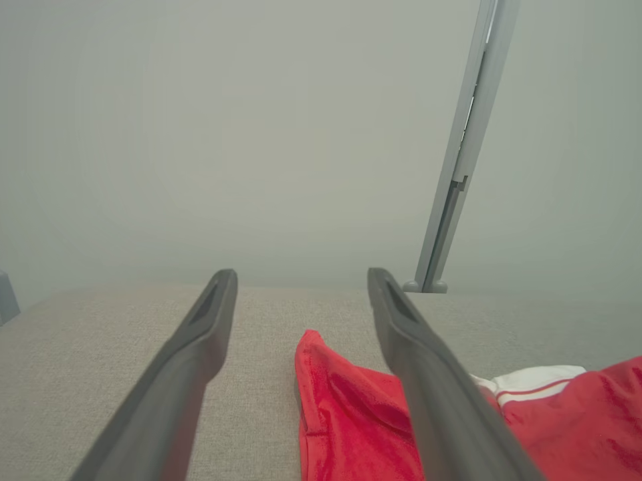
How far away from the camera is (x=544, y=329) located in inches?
17.28

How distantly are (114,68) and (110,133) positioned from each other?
0.385ft

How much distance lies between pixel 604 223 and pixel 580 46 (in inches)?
16.47

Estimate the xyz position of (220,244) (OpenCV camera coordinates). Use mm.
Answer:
(-226, 9, 731)

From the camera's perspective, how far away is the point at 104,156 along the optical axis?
0.634 metres

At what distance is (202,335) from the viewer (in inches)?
2.94

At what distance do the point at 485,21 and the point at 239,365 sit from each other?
0.731 metres

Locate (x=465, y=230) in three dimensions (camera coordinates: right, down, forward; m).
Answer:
(0.344, -0.022, 0.792)

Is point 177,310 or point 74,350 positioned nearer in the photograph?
point 74,350

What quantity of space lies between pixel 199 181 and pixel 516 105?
669mm

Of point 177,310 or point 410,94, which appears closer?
point 177,310

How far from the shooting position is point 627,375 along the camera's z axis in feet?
0.839

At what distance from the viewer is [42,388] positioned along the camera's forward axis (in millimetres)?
276

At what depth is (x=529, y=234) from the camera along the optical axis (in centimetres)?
80.7

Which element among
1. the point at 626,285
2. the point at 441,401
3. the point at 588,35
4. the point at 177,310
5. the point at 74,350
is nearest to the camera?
the point at 441,401

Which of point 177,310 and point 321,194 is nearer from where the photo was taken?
point 177,310

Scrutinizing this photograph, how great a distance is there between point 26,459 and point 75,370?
0.093 meters

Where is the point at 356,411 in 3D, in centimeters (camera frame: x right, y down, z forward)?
(2.9, 14.2, 26.5)

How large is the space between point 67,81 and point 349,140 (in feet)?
1.759

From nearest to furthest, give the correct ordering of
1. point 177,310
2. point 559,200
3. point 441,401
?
point 441,401 → point 177,310 → point 559,200

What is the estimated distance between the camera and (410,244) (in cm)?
78.8

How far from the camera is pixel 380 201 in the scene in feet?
2.419

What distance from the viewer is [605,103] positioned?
2.290 feet
